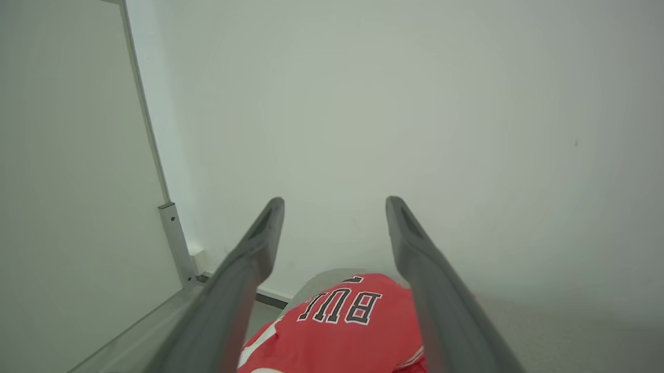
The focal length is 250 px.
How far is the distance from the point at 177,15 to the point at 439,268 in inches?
36.31

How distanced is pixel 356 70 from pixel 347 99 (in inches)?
2.41

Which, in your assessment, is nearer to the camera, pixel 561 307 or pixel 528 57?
pixel 528 57

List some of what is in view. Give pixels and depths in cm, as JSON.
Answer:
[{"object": "lettering", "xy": [339, 306], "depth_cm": 29.7}, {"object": "red garment", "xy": [353, 331], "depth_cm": 26.0}]

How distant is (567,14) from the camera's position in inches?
14.88

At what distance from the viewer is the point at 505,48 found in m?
0.425

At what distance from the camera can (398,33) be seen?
48.0cm

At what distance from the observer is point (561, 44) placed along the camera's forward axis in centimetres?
39.3

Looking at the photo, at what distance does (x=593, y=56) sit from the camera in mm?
380

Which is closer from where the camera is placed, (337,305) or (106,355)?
(337,305)

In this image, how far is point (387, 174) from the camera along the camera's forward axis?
570 millimetres

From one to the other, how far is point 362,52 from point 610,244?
0.609 metres

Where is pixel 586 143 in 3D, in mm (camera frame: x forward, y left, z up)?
(417, -442, 98)

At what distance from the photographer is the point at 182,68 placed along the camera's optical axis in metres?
0.709

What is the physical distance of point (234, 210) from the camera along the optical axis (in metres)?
0.788

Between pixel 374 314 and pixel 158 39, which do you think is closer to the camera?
pixel 374 314

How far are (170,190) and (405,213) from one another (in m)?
0.994

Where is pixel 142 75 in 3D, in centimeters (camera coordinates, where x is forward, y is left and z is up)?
(69.3, 54.9, 35.6)
